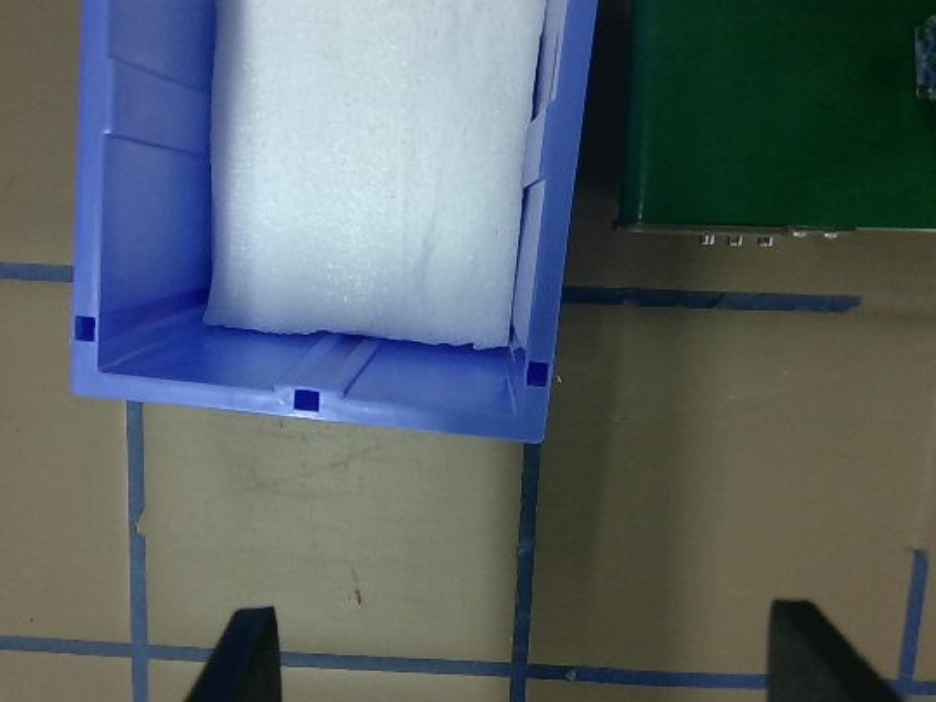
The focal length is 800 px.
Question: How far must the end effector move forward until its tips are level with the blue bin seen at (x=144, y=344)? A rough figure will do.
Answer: 22cm

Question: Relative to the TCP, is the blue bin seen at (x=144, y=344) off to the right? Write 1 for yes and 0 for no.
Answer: 0

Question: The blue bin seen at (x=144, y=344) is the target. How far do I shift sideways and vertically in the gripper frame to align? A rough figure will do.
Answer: 16cm to the left and 3cm up

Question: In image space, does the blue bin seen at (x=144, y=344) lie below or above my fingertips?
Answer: above

